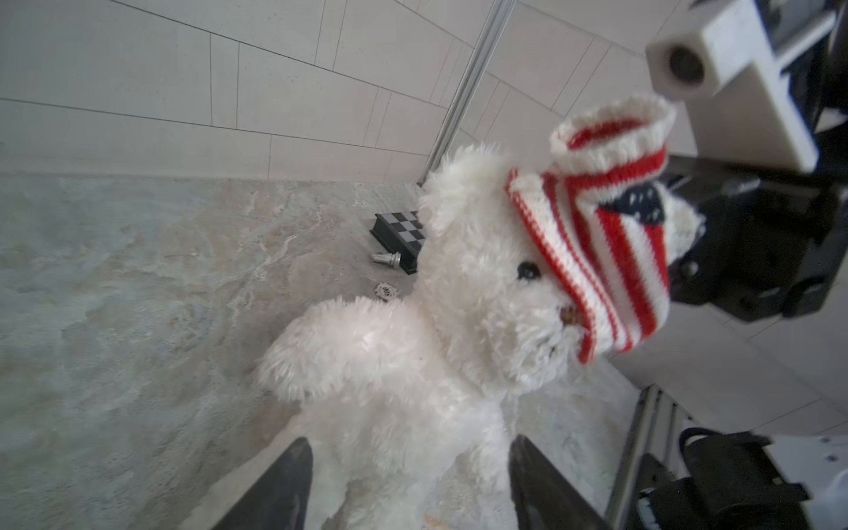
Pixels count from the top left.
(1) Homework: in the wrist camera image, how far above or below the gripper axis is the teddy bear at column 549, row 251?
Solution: Up by 0.038 m
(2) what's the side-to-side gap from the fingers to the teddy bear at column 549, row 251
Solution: Right by 0.066 m
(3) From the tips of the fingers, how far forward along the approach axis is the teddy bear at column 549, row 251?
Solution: 0.065 m
